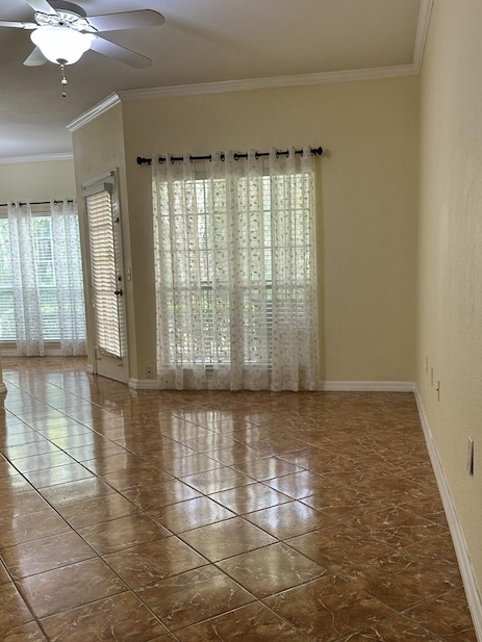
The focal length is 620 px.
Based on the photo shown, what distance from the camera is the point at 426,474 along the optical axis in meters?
3.32

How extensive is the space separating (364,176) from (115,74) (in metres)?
2.24

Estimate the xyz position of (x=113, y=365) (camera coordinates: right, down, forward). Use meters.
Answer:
(-1.33, 0.48, 6.57)

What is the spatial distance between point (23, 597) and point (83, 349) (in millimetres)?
6656

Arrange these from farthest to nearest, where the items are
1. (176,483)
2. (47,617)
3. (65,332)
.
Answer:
(65,332)
(176,483)
(47,617)

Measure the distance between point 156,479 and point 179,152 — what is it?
3.38 metres

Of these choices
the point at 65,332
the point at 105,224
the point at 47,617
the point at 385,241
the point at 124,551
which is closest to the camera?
the point at 47,617

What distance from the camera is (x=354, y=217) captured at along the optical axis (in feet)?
17.9

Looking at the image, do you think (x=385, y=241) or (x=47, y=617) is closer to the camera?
(x=47, y=617)

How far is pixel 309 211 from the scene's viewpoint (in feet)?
17.9

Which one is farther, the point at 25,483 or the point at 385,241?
the point at 385,241

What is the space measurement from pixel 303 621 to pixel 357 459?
1737 millimetres

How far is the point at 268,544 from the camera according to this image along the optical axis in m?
2.58

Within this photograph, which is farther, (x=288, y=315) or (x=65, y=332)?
(x=65, y=332)

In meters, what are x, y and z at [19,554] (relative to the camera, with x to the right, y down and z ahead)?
(-0.93, 0.98, 2.60)

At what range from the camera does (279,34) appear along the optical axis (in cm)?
446

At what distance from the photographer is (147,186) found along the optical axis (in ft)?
19.4

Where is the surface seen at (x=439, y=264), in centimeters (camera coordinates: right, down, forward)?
(105, -30, 327)

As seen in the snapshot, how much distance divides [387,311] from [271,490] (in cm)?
271

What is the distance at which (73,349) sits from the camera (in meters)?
8.73

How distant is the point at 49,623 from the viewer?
2055 millimetres

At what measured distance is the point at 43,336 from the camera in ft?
29.1

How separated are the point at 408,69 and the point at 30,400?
4.48 metres
